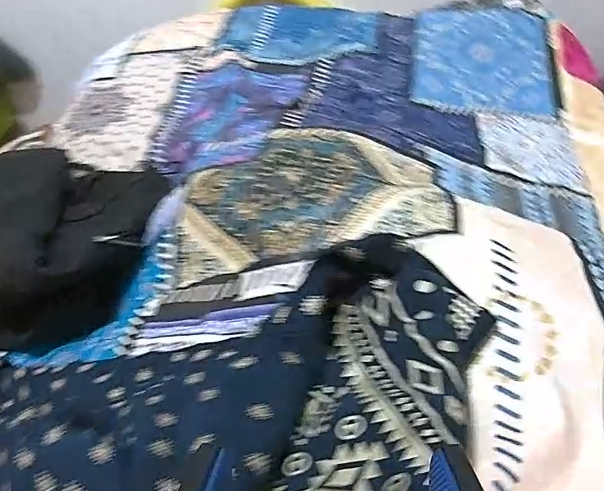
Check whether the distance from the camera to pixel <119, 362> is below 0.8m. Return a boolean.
True
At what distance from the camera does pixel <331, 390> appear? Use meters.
0.255m.
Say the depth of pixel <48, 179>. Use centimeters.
57.7cm.
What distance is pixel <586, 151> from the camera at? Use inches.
21.5in.
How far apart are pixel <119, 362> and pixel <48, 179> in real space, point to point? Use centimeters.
34.0cm.
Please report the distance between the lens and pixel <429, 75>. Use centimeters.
63.3cm.
